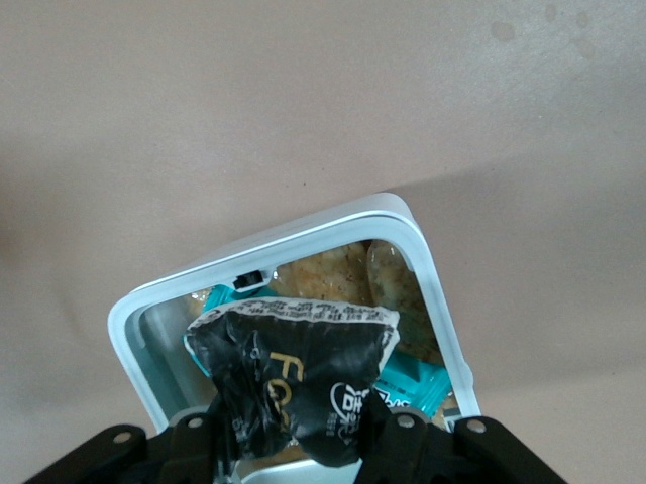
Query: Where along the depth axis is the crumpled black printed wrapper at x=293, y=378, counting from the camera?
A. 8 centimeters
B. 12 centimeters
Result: B. 12 centimeters
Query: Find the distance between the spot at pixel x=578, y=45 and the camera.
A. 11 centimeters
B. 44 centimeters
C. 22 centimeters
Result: C. 22 centimeters
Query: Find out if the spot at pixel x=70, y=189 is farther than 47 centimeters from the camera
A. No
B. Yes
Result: A. No
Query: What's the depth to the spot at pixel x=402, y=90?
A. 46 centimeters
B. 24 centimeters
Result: B. 24 centimeters
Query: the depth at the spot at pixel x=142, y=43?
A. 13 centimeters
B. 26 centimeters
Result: B. 26 centimeters
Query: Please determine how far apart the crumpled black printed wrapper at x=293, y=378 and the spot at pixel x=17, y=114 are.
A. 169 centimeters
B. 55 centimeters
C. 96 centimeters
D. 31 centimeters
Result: D. 31 centimeters
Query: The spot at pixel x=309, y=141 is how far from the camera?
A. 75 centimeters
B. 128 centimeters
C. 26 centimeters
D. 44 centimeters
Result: C. 26 centimeters
